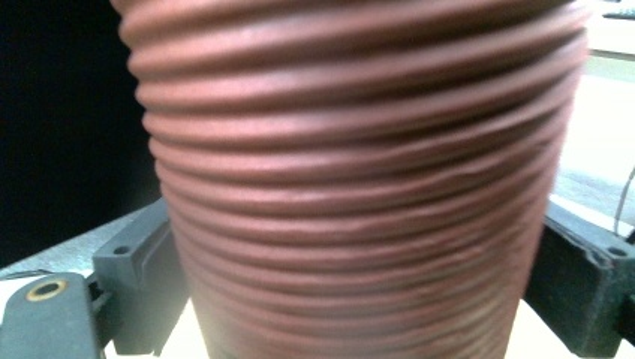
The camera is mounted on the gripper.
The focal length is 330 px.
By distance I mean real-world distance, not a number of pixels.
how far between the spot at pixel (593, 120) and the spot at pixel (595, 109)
As the crow flies, the spot at pixel (593, 120) to the spot at pixel (595, 109) is 0.04 m.
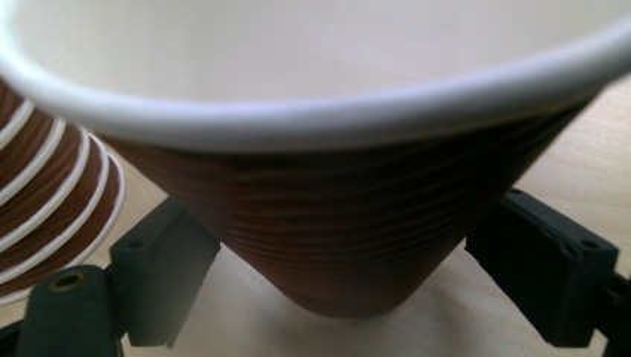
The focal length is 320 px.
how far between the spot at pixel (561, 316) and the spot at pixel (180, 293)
As the crow flies, the spot at pixel (561, 316) to the spot at pixel (180, 293) is 0.08 m.
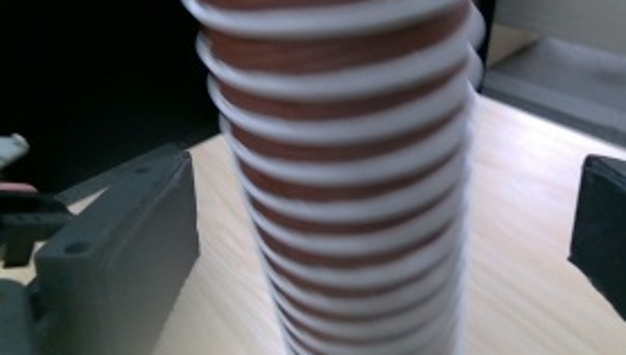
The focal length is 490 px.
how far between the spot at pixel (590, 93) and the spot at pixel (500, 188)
As the crow flies, the spot at pixel (590, 93) to the spot at pixel (500, 188) is 1.66 m.
